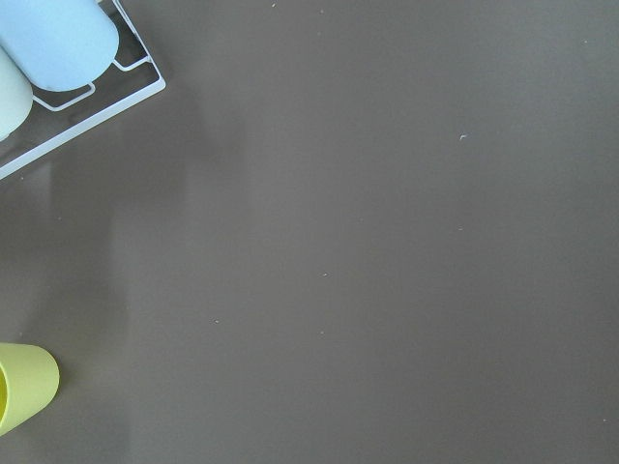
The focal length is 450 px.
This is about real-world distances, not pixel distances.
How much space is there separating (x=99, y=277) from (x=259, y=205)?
0.500 feet

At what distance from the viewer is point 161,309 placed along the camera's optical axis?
0.39 m

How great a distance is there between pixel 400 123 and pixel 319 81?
0.08m

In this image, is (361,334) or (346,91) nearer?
(361,334)

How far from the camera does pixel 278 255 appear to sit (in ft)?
1.29

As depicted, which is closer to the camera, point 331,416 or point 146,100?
point 331,416

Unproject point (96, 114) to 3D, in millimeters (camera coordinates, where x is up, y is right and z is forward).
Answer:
(108, -192, 403)

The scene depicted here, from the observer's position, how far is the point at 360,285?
38.8 cm

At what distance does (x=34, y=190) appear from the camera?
402mm

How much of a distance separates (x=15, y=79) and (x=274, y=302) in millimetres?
255

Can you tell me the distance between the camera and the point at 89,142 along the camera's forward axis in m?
0.41

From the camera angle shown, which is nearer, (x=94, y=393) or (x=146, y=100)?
(x=94, y=393)

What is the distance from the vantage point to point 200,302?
0.39 m

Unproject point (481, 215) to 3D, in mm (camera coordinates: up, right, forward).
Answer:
(17, 151, 397)

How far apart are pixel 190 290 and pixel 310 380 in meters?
0.13

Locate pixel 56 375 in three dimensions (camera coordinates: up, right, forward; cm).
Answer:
(-11.7, -21.1, 37.4)

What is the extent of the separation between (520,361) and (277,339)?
0.21 meters

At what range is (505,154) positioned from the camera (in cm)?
40.6

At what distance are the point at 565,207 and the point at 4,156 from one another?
0.51 metres

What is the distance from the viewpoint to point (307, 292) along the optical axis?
0.39 metres

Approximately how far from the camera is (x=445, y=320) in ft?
1.26
